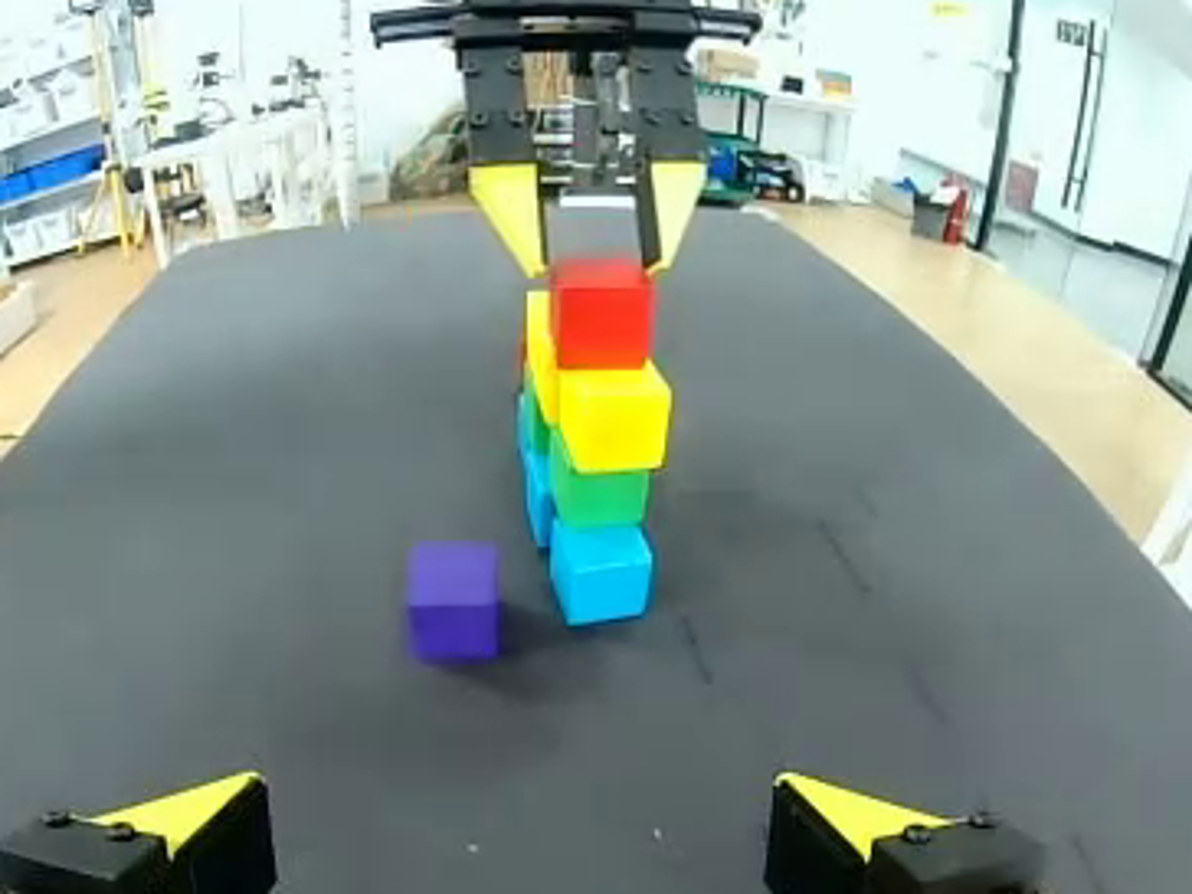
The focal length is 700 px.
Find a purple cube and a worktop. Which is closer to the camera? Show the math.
Purple cube: pixel (456, 600), depth ≈ 22.6 cm
Worktop: pixel (918, 600), depth ≈ 26.7 cm
Depths: 22.6 < 26.7
Closer: purple cube
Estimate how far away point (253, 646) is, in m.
0.246
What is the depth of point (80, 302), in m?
2.676
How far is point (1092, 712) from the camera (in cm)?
21.6
